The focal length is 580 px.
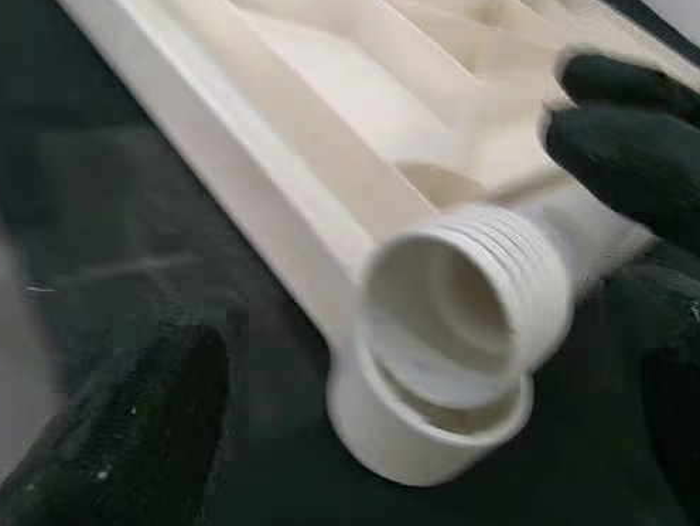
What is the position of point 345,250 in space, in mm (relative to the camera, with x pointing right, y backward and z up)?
(-1, -211, 4)

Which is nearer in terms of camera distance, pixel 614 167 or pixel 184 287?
pixel 614 167

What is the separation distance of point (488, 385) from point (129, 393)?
12.2 cm

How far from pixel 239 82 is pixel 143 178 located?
62 mm

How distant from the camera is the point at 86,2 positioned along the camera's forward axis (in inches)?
10.30

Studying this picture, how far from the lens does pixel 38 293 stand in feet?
0.64

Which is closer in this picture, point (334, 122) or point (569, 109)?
point (569, 109)

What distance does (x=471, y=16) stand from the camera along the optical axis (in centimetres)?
41.4

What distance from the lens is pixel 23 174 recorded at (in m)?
0.22

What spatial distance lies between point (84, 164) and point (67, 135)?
1.8cm

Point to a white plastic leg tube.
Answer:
(461, 308)

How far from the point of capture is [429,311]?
182 mm

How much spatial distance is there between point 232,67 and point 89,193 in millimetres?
86

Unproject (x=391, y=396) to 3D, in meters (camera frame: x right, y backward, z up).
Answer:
(0.012, -0.169, -0.039)

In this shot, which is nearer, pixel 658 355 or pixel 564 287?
pixel 658 355

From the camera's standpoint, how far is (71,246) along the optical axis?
0.691 ft

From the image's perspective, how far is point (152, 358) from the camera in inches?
2.97

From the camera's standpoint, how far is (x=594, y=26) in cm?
51.3
